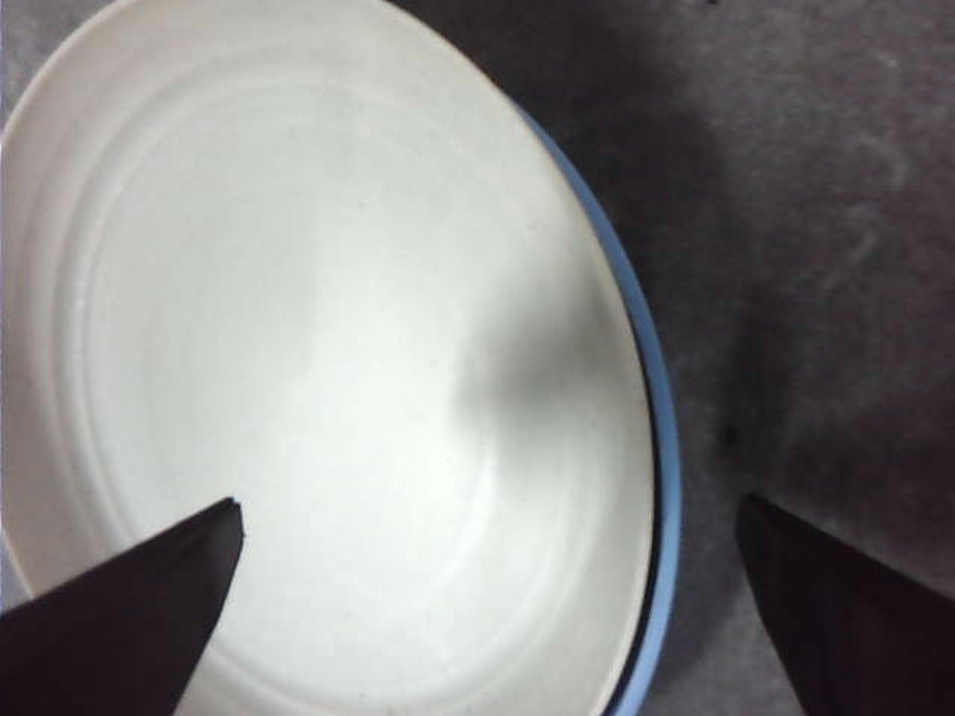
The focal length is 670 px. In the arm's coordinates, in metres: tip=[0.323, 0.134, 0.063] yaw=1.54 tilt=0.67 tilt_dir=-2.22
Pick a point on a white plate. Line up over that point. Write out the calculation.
White plate: at (309, 290)
Where the gripper would land: (560, 493)
Offset right in the picture: about -0.071 m
Offset up in the picture: about 0.047 m
Picture right, in the arm's axes = (cos(yaw), sin(yaw)) = (cos(1.54), sin(1.54)) = (0.031, 1.000)
Picture up, in the arm's axes = (-sin(yaw), cos(yaw)) = (-1.000, 0.031)
Move = offset right * picture right + offset up * picture up = -0.071 * (0.031, 1.000) + 0.047 * (-1.000, 0.031) = (-0.049, -0.070) m
Goal = tip + move = (0.323, 0.134) + (-0.049, -0.070) = (0.274, 0.064) m
Distance to move = sqrt((-0.049)^2 + (-0.070)^2) = 0.085 m
Lined up before moving (within 0.02 m)? 0.085 >= 0.02, so no
